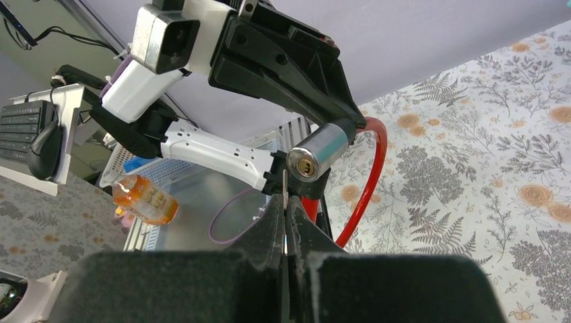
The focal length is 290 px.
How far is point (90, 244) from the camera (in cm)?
196.0
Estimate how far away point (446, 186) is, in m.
0.53
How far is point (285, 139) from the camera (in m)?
0.81
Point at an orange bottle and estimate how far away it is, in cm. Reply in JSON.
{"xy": [139, 196], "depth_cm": 71.3}
